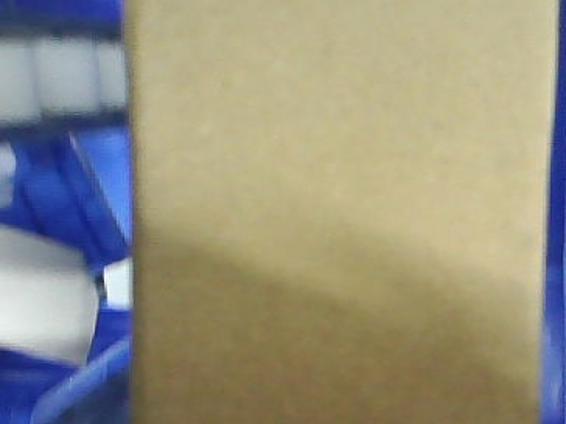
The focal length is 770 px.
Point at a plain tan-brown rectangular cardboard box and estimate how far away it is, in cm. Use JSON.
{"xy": [339, 322], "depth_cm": 9.1}
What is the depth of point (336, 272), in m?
0.091
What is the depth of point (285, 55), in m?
0.088
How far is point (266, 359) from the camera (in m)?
0.092
